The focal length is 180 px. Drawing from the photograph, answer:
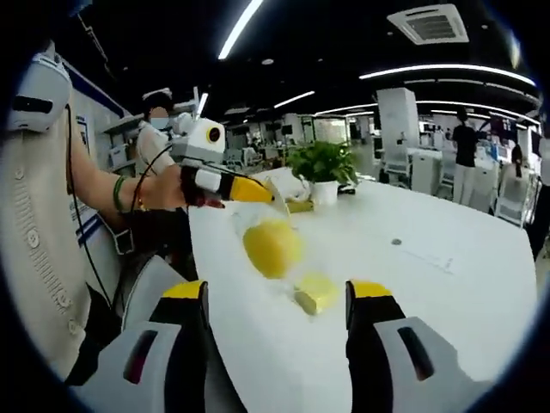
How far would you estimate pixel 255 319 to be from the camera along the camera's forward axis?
35.2cm

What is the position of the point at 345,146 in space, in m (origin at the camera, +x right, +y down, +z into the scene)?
(0.340, -0.279, 0.811)

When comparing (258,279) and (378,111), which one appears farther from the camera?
(378,111)

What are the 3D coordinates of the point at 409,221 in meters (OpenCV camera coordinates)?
(0.560, 0.075, 0.612)

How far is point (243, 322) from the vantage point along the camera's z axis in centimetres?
34.6

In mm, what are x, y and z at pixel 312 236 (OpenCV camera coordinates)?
(135, 121, 663)

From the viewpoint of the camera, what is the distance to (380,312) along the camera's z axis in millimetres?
64

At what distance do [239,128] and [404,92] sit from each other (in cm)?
557.1

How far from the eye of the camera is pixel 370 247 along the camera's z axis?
52.9 centimetres

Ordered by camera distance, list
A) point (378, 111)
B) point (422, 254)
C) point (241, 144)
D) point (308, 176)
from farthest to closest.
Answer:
point (241, 144)
point (378, 111)
point (308, 176)
point (422, 254)

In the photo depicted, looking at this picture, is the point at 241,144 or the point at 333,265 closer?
the point at 333,265

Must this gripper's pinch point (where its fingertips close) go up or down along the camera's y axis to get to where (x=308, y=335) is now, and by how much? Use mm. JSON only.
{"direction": "down", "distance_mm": 213}

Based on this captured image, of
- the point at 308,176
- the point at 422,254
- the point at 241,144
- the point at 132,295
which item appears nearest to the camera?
the point at 132,295

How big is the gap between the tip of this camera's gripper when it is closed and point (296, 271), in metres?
0.395

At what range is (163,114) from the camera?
1.046m

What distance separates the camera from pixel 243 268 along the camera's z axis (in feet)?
1.774

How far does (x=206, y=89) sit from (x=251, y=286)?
4.675 meters

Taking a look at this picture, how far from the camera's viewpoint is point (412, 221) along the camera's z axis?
1.994 ft

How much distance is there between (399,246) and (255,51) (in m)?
3.642

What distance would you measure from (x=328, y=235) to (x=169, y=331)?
644 millimetres

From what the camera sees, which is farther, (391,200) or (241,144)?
(241,144)

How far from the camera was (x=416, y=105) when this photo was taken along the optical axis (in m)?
3.856

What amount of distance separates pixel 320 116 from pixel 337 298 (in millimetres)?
6092

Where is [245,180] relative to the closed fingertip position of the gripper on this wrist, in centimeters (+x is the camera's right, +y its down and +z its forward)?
(-4.7, -8.2, 7.8)

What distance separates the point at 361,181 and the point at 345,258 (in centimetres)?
87.5

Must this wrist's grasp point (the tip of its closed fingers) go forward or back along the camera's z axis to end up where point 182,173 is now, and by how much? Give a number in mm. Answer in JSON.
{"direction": "forward", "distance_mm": 99}

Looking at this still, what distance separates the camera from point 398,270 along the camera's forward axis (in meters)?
0.401
